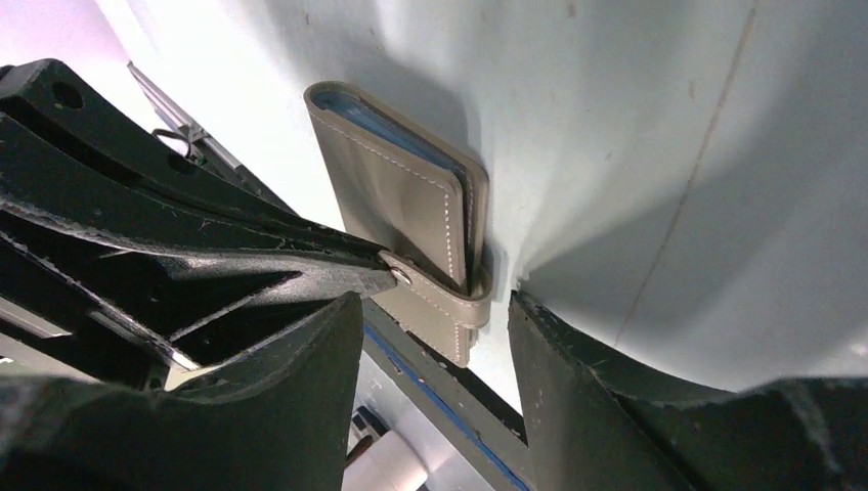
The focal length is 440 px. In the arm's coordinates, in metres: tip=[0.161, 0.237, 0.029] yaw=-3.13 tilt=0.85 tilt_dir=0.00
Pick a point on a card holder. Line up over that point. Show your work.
Card holder: pixel (410, 186)
Spot straight below the gripper: (444, 291)
Error right in the image ≈ -0.017 m
Error up in the image ≈ 0.037 m
Image right, in the arm's axes = (cos(yaw), sin(yaw)) = (cos(-3.13), sin(-3.13)) = (-1.000, -0.012)
Image up, in the arm's axes = (-sin(yaw), cos(yaw)) = (0.012, -1.000)
Move = error right × image right + error up × image up = -0.017 × (-1.000, -0.012) + 0.037 × (0.012, -1.000) = (0.017, -0.037) m
Goal = tip + move = (0.161, 0.237) + (0.017, -0.037) = (0.178, 0.200) m
Length of the move = √(0.017² + (-0.037)²) = 0.041 m
Lined up to begin with (within 0.02 m)? 0.041 ≥ 0.02, so no
